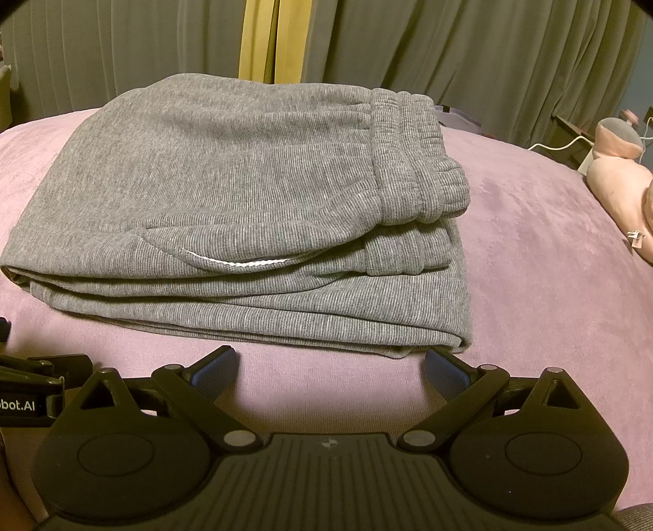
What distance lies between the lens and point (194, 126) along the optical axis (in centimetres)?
18.1

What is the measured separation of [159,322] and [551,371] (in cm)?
16.8

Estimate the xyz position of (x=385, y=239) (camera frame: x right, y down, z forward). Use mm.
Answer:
(24, -18, 140)

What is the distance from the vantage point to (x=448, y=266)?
15.1cm

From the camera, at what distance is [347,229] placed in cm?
12.7

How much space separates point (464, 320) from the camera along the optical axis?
0.137 meters

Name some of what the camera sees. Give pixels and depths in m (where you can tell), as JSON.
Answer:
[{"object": "pink bed cover", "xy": [531, 266], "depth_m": 0.216}, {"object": "pink plush toy", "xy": [620, 180]}, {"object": "white cable", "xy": [556, 149]}]

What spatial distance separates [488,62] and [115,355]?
1.299m

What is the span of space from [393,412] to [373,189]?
10.6 cm

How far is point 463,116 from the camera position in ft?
3.202

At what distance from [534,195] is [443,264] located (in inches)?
10.49

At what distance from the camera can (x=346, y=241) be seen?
5.07 inches

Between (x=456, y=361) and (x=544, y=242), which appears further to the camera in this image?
(x=544, y=242)

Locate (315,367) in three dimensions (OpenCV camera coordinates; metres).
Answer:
(-0.009, 0.044, 0.144)

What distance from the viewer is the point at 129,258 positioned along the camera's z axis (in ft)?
0.359

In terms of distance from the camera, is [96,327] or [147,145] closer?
[96,327]

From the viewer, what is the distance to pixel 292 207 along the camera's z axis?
0.482 feet

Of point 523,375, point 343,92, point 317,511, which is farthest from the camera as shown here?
point 343,92
